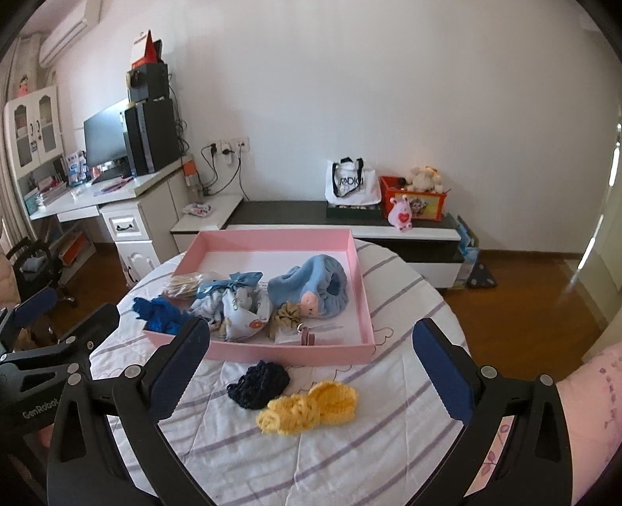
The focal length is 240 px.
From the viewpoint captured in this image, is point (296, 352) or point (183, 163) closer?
point (296, 352)

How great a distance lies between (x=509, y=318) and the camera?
1135 mm

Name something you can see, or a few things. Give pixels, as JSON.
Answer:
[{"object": "pink tray", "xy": [355, 279]}, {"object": "striped worktop", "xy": [273, 461]}]

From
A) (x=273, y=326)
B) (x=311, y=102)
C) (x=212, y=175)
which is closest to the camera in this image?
(x=273, y=326)

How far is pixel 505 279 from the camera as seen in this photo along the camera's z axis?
1.419 meters

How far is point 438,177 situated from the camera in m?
1.143

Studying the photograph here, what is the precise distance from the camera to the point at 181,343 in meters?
0.078

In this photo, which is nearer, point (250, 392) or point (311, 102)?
point (250, 392)

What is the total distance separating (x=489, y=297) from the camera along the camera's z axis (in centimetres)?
129.5

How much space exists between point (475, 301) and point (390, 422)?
4.734ft

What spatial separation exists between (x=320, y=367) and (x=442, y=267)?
3.794ft

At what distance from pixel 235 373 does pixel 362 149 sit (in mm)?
1287

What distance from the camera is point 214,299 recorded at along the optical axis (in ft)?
0.915

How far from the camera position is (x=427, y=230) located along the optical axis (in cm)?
116.2

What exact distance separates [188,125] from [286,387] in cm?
148.4

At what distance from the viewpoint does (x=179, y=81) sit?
1.008 metres

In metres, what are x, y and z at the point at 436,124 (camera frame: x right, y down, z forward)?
(0.719, -0.735, 1.117)

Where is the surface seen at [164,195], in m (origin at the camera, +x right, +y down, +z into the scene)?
(-0.755, -0.297, 1.062)
